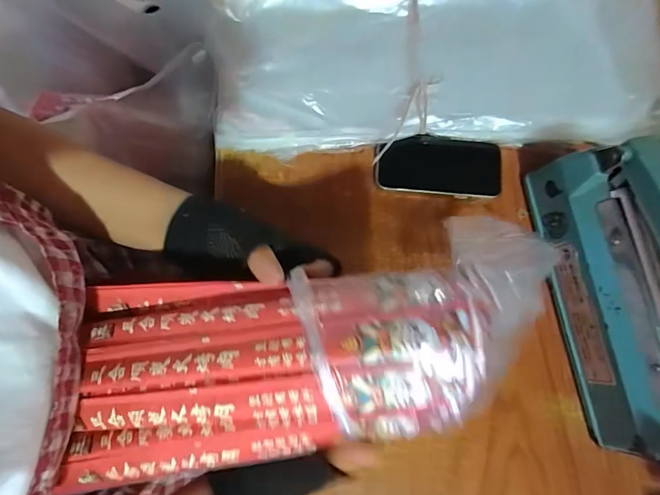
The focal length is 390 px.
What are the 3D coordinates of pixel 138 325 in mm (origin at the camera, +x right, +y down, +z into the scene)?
(-136, 55, 256)

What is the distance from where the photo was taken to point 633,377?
0.40 meters

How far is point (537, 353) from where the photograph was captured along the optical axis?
0.45 meters

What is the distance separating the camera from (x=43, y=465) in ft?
0.63

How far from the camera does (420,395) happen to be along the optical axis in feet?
0.72

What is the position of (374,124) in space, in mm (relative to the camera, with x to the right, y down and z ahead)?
(47, -139, 463)

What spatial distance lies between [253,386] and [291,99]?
0.35 m

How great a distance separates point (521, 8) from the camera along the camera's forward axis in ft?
1.70

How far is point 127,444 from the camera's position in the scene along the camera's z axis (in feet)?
0.79

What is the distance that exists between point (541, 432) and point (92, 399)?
1.471 ft

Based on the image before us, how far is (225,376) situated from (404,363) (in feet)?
0.35

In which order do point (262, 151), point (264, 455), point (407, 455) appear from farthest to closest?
1. point (262, 151)
2. point (407, 455)
3. point (264, 455)

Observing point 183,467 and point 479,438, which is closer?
point 183,467

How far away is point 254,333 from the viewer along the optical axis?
237mm

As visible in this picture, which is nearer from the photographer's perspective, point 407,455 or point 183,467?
point 183,467

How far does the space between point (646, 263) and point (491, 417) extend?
0.21m

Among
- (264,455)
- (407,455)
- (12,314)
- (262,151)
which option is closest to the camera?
(12,314)

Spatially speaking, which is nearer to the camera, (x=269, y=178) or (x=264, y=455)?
(x=264, y=455)

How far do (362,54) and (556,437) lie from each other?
491 mm

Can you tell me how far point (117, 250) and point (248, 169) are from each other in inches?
7.03

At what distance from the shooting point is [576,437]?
1.437ft

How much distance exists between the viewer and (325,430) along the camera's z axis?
22.8 centimetres

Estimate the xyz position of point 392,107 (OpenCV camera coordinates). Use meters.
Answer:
(0.069, -0.163, 0.478)
